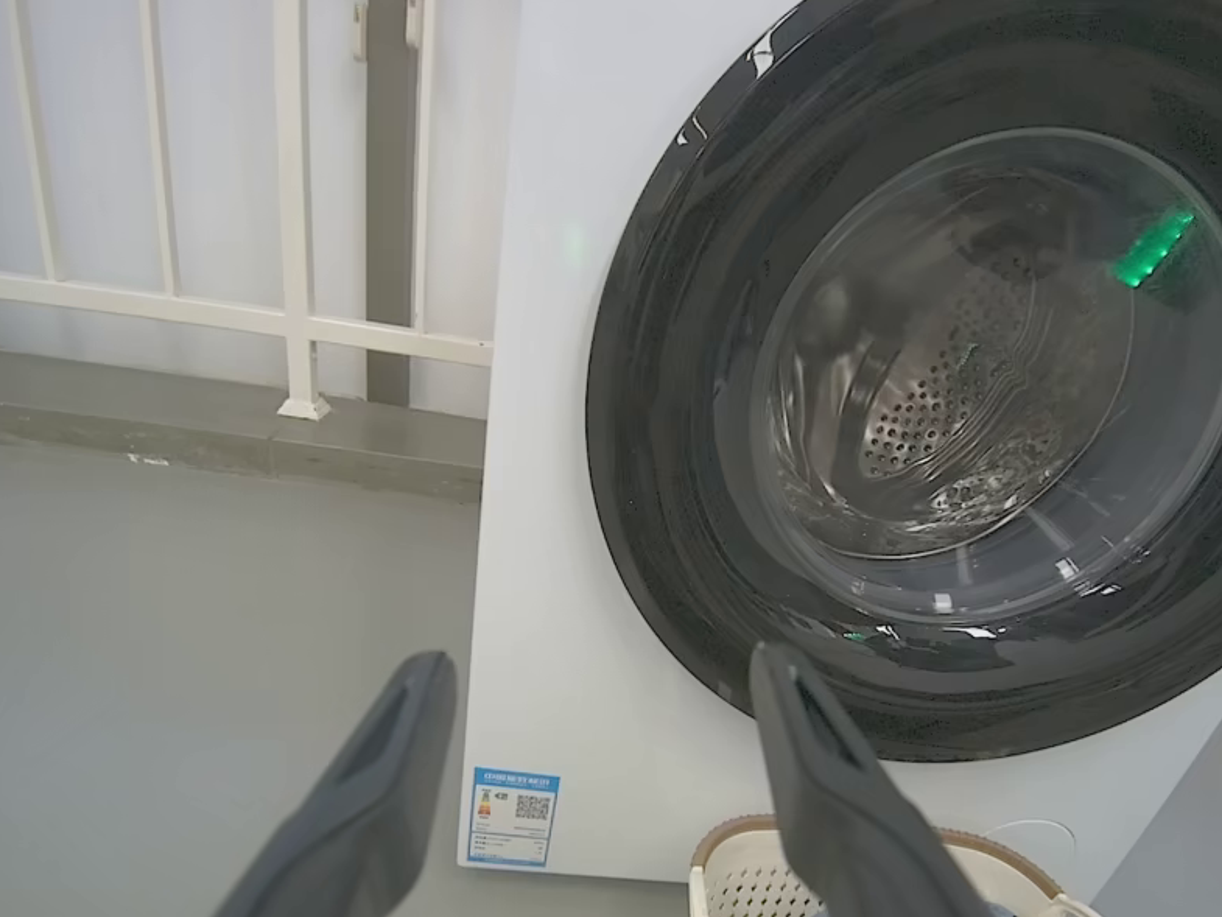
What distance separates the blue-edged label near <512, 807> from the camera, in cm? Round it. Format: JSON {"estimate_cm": 57}
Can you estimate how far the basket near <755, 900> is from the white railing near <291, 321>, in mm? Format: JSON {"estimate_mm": 939}
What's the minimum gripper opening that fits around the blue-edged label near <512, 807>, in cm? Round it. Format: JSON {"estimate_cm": 6}
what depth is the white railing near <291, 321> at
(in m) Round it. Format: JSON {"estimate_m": 1.07}
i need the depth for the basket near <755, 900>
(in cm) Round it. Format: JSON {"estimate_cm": 58}
